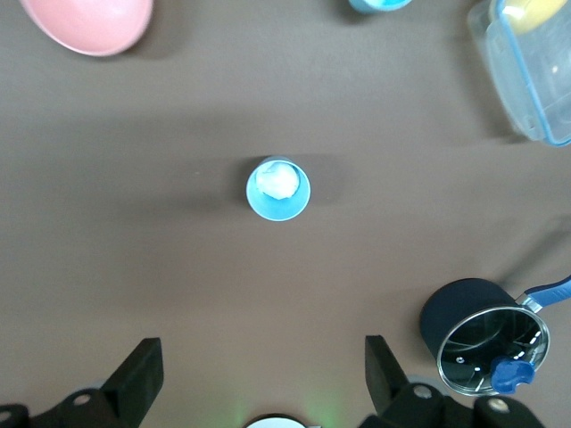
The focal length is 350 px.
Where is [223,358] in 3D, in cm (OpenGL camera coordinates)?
(-11.3, -25.2, -60.3)

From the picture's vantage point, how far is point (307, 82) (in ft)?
1.46

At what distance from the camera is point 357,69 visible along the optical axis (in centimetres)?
44.2

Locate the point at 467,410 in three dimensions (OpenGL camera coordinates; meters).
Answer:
(0.054, -0.059, -0.103)

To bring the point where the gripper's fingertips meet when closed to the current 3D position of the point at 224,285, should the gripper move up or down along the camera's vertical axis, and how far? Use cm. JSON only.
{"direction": "down", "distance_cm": 5.2}

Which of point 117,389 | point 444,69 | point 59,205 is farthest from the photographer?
point 59,205

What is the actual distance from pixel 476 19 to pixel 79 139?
52.7 centimetres

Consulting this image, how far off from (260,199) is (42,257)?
347 millimetres

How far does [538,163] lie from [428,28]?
256mm

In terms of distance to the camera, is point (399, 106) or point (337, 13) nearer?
point (337, 13)

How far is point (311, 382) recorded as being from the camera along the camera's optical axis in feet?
2.08

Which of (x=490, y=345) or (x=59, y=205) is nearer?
(x=59, y=205)

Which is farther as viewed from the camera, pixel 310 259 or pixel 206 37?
pixel 310 259

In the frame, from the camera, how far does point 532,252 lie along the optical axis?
553 mm

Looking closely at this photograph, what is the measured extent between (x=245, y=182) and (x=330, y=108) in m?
0.15

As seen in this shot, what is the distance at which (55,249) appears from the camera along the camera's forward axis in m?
0.51

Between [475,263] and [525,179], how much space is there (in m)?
0.15

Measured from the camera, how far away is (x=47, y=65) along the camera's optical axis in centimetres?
42.4

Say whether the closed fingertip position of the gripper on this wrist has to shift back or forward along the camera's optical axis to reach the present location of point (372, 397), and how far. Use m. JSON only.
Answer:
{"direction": "back", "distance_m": 0.028}

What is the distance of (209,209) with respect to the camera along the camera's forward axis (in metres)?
0.50

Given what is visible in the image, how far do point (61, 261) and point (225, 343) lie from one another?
290 millimetres

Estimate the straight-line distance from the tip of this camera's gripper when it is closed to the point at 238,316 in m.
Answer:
0.43

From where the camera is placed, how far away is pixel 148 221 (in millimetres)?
504

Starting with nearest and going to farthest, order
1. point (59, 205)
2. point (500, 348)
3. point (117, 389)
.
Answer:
point (117, 389) → point (59, 205) → point (500, 348)

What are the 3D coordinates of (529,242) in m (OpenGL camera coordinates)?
(0.386, -0.043, -0.546)

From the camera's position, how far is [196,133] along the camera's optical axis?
1.517 feet

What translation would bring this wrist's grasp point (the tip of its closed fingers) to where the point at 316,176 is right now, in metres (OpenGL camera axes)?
(0.051, 0.116, -0.329)
